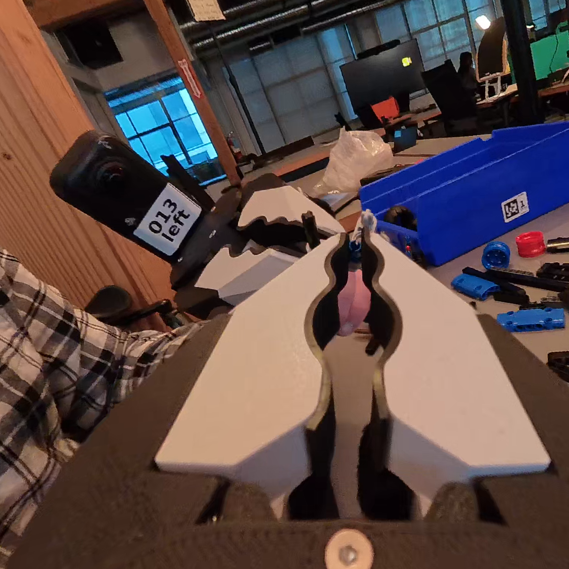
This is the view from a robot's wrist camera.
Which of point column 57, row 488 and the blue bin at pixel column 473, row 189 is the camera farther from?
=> That's the blue bin at pixel column 473, row 189.
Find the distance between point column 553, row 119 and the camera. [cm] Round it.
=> Maybe 280 centimeters.
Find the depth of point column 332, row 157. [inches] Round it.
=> That's 38 inches.
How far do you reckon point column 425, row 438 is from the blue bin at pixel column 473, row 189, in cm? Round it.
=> About 49 centimeters, straight-line.
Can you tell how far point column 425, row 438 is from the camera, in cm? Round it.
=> That's 6 centimeters.
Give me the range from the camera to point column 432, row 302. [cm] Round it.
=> It's about 9 centimeters away.
